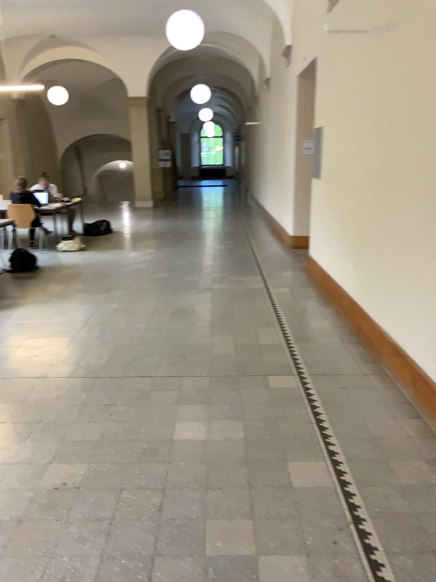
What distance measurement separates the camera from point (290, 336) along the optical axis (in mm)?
4176

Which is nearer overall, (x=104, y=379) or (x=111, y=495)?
(x=111, y=495)

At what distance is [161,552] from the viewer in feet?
6.26

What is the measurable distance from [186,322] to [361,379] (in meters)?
1.74

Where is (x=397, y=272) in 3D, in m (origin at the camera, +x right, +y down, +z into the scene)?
(1.20, -0.08, 3.23)

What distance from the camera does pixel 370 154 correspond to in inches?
146

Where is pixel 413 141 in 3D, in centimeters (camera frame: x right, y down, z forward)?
(118, -87, 292)

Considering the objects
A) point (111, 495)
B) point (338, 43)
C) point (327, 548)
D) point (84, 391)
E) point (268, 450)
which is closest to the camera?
point (327, 548)

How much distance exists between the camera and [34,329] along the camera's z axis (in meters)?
4.36

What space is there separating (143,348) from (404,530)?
244cm

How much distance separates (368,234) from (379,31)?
4.82 feet

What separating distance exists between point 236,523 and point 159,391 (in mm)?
1299

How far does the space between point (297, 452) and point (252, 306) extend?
2.48 meters

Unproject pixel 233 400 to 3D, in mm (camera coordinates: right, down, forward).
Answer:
(108, 739, 3098)

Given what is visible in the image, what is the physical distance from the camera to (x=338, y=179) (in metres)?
4.71

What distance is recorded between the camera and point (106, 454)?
99.3 inches

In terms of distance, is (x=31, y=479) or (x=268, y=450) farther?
(x=268, y=450)

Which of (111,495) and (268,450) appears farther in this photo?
(268,450)

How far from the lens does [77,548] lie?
193 cm

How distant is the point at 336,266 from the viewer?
4.88 m

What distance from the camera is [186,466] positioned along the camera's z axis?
2.43 metres

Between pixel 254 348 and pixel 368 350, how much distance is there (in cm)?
89

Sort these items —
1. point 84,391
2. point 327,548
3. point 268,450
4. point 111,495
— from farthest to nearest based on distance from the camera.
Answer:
1. point 84,391
2. point 268,450
3. point 111,495
4. point 327,548
